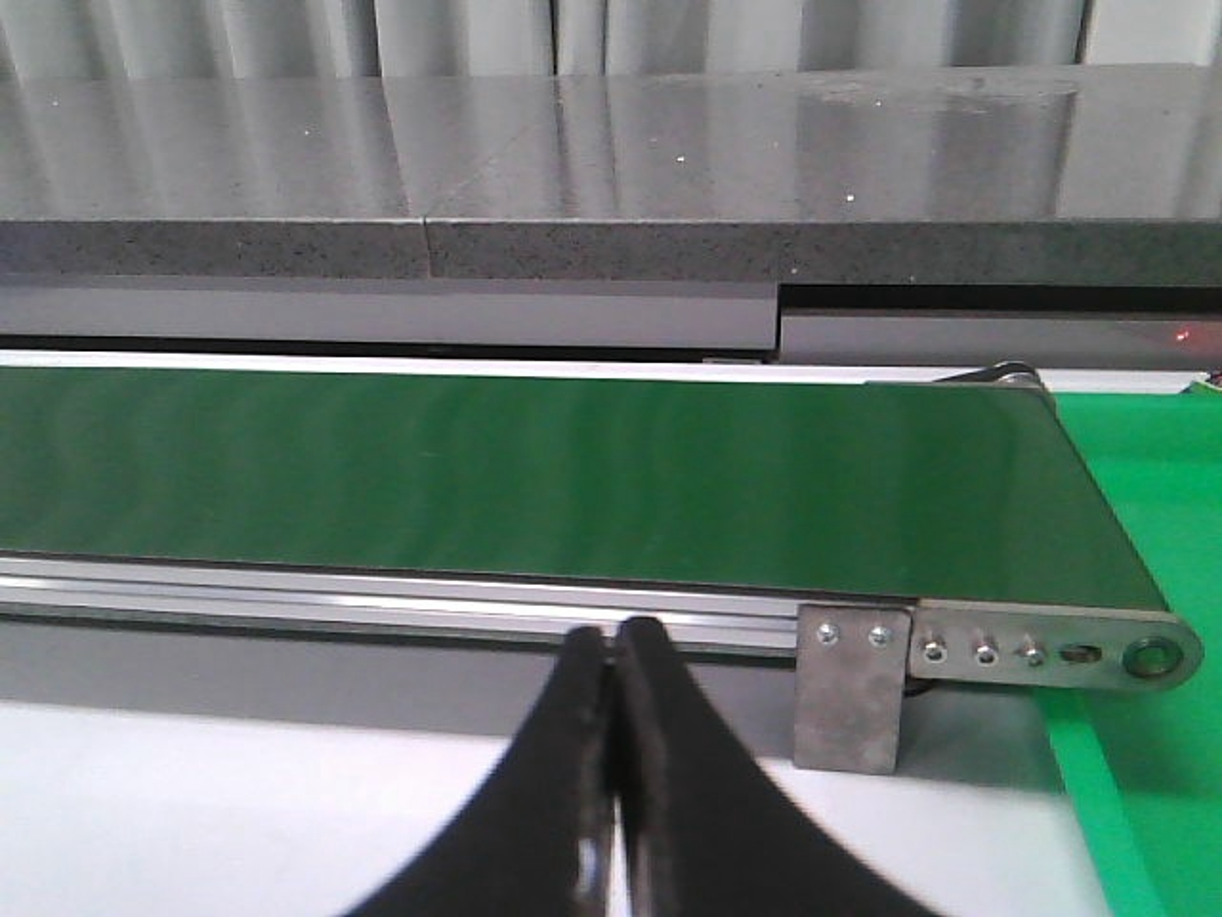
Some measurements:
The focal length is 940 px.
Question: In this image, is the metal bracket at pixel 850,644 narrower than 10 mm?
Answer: No.

